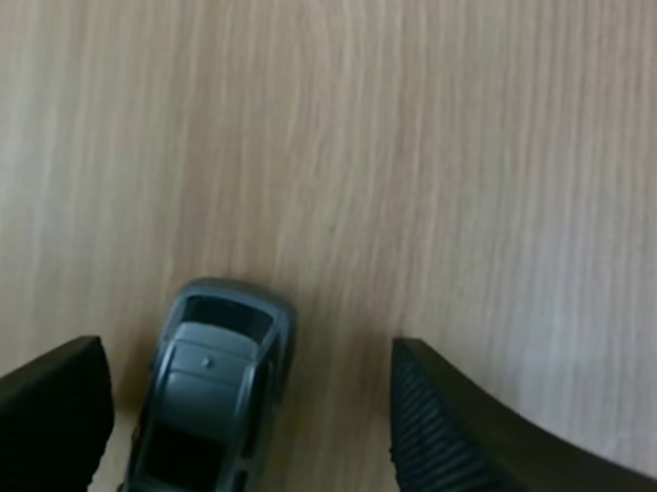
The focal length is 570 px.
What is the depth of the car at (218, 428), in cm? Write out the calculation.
Actual size ≈ 2.4 cm
Endpoints: (142, 408), (266, 441)
Apparent size = √((266 - 142)² + (441 - 408)²) = 128 px
Distance = focal length × actual size / apparent size = 570 × 2.4 / 128 = 10.7 cm
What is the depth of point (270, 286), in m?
0.123
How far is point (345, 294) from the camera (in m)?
0.122
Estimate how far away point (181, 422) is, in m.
0.100
